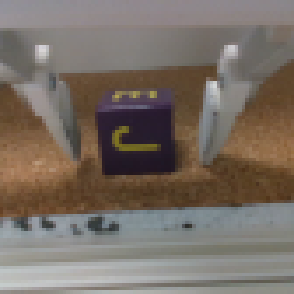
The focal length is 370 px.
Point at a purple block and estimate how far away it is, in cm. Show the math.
Location: (134, 127)
Edge pixels: (100, 134), (174, 128)
Size in pixels = √((174 - 100)² + (134 - 128)²) = 74 px
Physical size ≈ 3.2 cm
Distance = focal length × physical size / size in pixels = 370 × 3.2 / 74 = 16.0 cm
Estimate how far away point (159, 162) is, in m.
0.165
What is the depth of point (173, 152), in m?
0.164
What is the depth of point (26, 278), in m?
0.126
